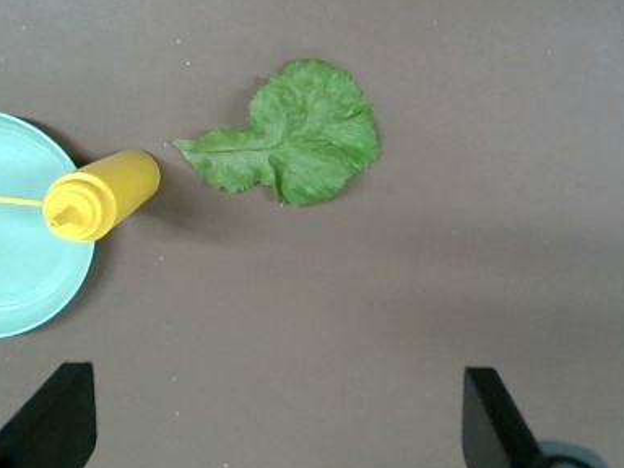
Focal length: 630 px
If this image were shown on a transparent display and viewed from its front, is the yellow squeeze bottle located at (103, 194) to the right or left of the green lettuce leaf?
left

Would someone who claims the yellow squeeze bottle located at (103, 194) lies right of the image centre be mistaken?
yes

